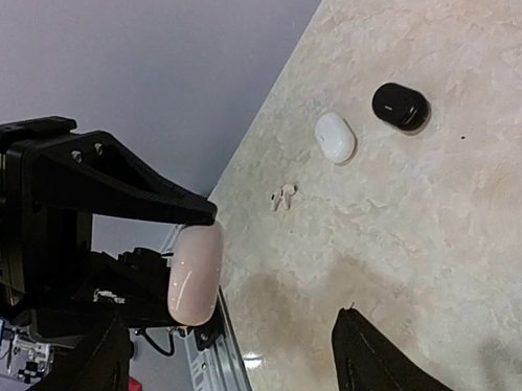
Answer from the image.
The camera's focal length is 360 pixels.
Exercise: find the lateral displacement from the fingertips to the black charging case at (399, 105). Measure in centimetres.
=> Right 15.7 centimetres
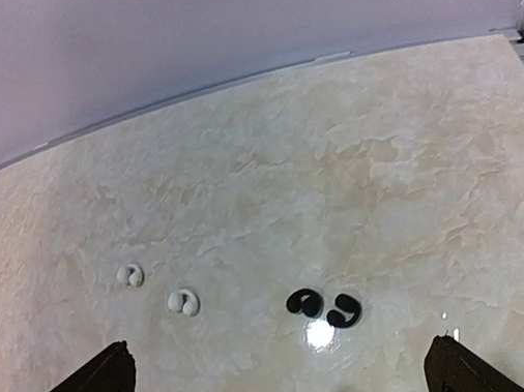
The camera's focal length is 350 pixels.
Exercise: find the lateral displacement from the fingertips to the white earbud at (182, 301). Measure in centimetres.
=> Left 8.6 centimetres
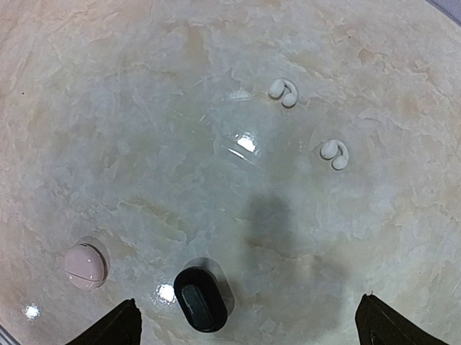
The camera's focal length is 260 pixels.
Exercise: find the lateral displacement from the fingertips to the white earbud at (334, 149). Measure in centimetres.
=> Right 7.9 centimetres
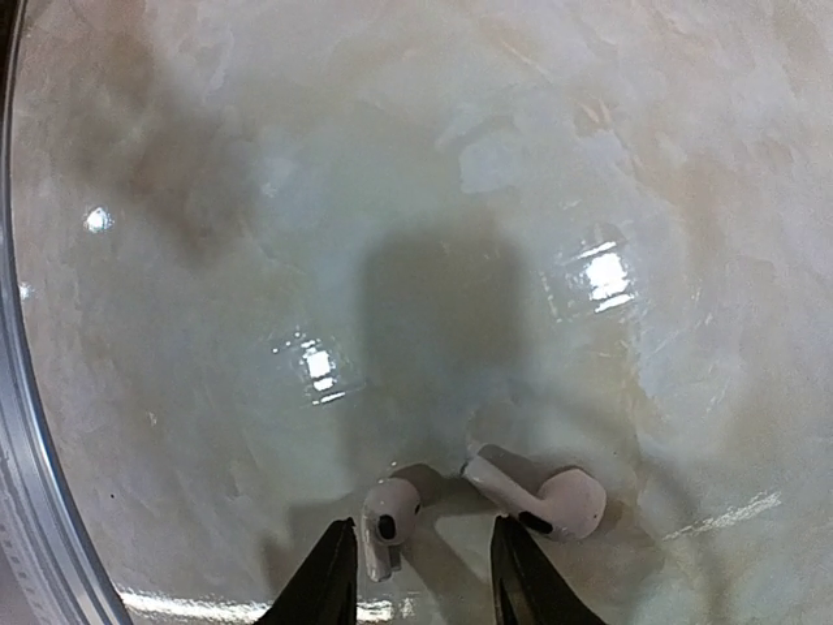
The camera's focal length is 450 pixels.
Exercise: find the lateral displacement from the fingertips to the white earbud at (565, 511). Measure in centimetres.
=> Right 3.2 centimetres
